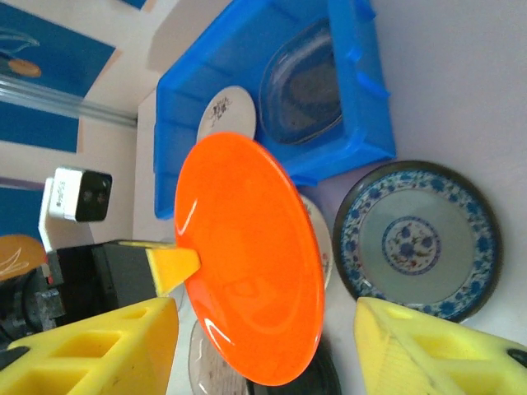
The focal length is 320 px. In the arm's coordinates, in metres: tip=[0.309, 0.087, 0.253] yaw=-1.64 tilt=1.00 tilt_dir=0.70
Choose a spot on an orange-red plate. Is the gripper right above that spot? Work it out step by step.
Orange-red plate: pixel (255, 291)
Going straight down, the gripper lands at: (484, 280)
Offset right in the picture ≈ -0.094 m
Offset up in the picture ≈ -0.006 m
Picture right, in the arm's axes = (cos(yaw), sin(yaw)) = (cos(-1.64), sin(-1.64)) = (-0.069, -0.998)
Picture up, in the arm's axes = (-sin(yaw), cos(yaw)) = (0.998, -0.069)
Move = offset right * picture right + offset up * picture up = -0.094 * (-0.069, -0.998) + (-0.006) * (0.998, -0.069) = (0.000, 0.094) m
Goal = tip + move = (0.309, 0.087) + (0.000, 0.094) = (0.309, 0.181) m
Length of the move = sqrt(0.000^2 + 0.094^2) = 0.094 m
Lined up (within 0.02 m)? 0.094 >= 0.02, so no
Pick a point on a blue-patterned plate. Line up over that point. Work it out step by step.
Blue-patterned plate: pixel (417, 239)
Going straight down, the gripper lands at: (484, 280)
Offset right in the picture ≈ -0.052 m
Offset up in the picture ≈ 0.035 m
Picture right, in the arm's axes = (cos(yaw), sin(yaw)) = (cos(-1.64), sin(-1.64)) = (-0.069, -0.998)
Picture up, in the arm's axes = (-sin(yaw), cos(yaw)) = (0.998, -0.069)
Move = offset right * picture right + offset up * picture up = -0.052 * (-0.069, -0.998) + 0.035 * (0.998, -0.069) = (0.039, 0.049) m
Goal = tip + move = (0.309, 0.087) + (0.039, 0.049) = (0.348, 0.136) m
Length of the move = sqrt(0.039^2 + 0.049^2) = 0.063 m
Lined up to begin with (within 0.02 m)? 0.063 >= 0.02, so no
